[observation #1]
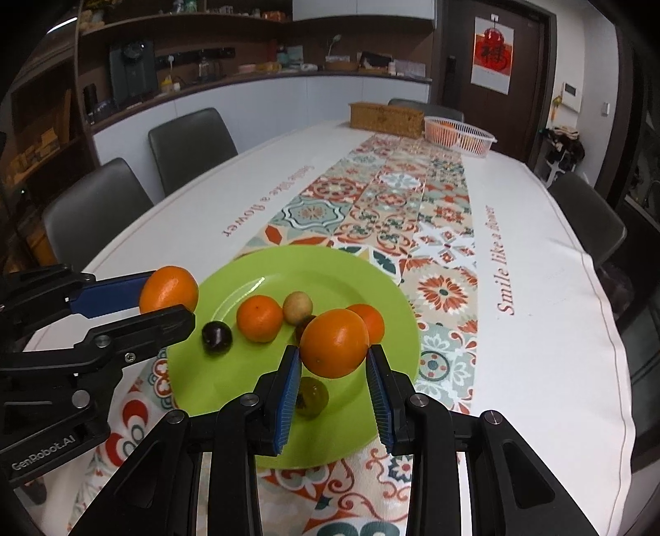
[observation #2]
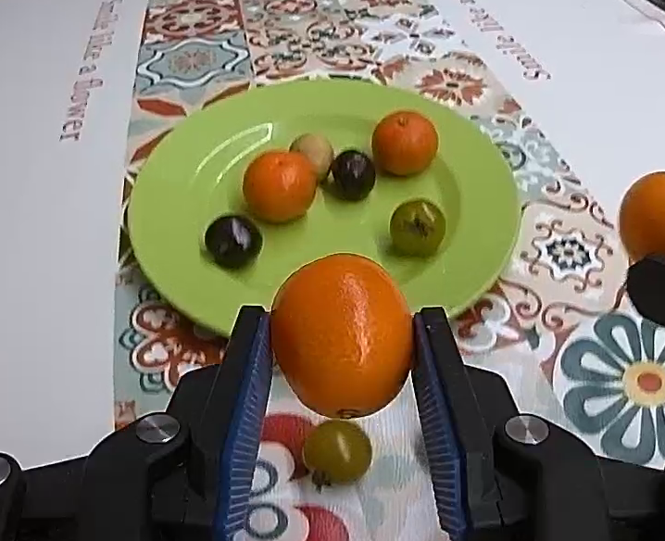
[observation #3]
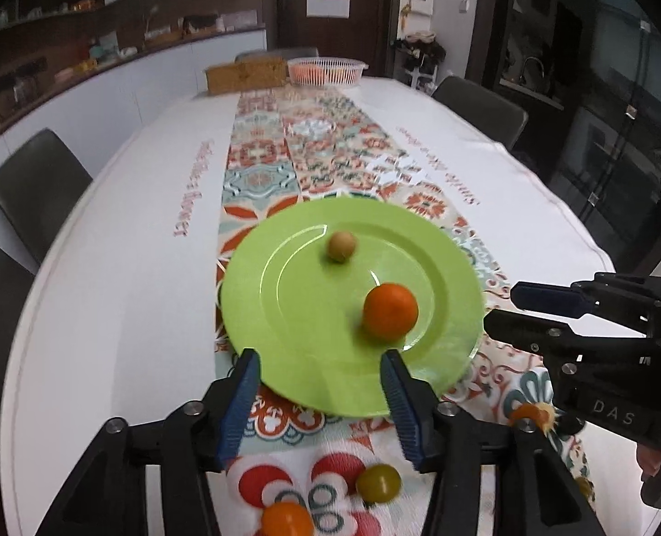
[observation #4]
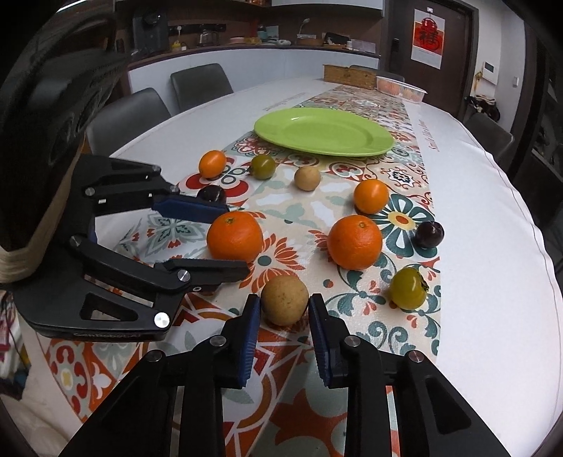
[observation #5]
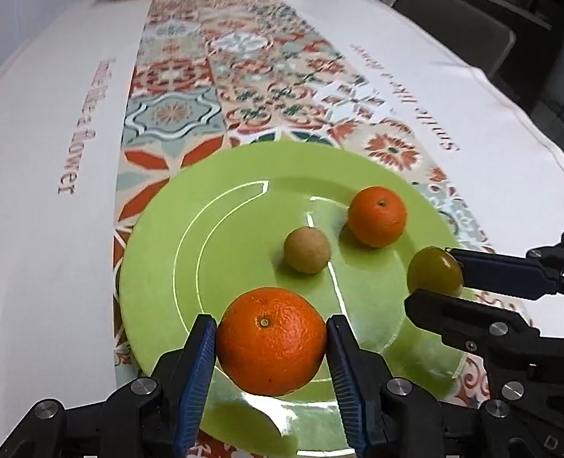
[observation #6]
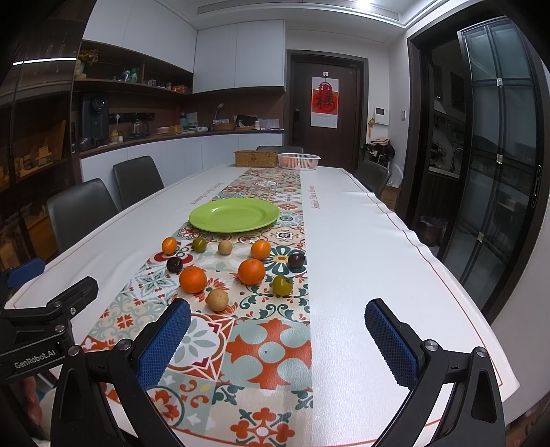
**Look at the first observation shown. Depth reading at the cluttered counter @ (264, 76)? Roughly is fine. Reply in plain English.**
Around 109 cm.

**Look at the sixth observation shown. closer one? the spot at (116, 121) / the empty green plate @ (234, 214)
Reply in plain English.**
Pretty sure it's the empty green plate @ (234, 214).

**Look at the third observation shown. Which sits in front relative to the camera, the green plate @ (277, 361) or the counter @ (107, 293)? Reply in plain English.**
The closer one is the green plate.

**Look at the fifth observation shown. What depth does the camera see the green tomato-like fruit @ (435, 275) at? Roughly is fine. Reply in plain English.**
It's 13 cm away.

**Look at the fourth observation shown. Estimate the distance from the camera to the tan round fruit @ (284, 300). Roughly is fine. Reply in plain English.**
It's roughly 11 cm from the lens.

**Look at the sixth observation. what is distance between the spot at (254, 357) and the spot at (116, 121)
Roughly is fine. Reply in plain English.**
Around 198 cm, point to point.

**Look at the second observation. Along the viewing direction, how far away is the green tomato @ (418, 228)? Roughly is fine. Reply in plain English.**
It's 29 cm away.

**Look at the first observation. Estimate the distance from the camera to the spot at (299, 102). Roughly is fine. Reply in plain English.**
Close to 148 cm.

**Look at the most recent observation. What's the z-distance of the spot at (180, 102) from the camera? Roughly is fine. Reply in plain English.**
205 cm from the camera.

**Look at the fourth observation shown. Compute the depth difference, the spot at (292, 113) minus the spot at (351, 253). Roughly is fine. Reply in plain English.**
Depth difference is 22 cm.

